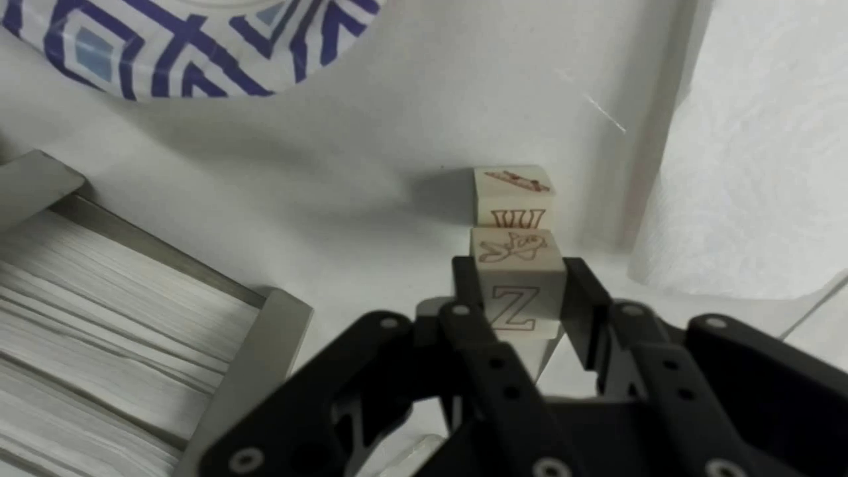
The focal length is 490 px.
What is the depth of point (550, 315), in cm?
16.4
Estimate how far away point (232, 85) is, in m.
0.157
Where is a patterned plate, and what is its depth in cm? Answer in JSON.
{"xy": [185, 60], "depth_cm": 15.9}
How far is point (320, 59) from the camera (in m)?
0.154
